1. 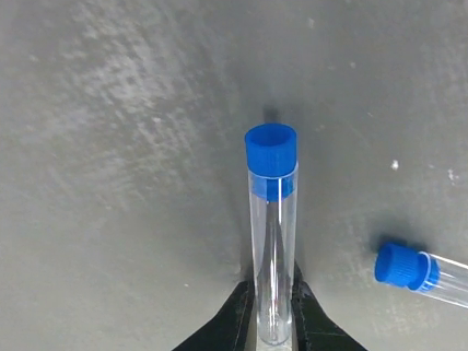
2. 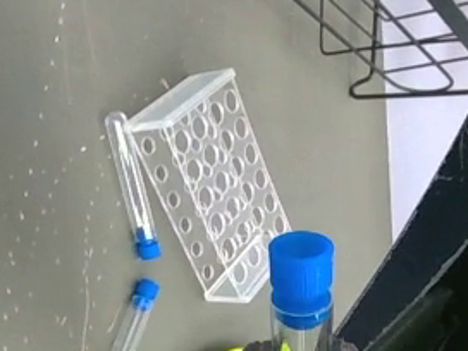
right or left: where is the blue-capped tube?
Left.
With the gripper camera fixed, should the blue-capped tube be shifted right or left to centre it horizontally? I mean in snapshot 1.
Left.
